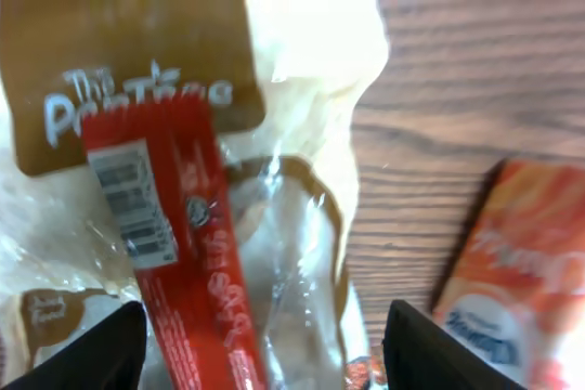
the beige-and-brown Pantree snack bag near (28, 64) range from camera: 4.1 inches
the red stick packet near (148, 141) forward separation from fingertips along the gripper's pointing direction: 0.4 inches
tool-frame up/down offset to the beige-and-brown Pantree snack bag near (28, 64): 2.4 inches up
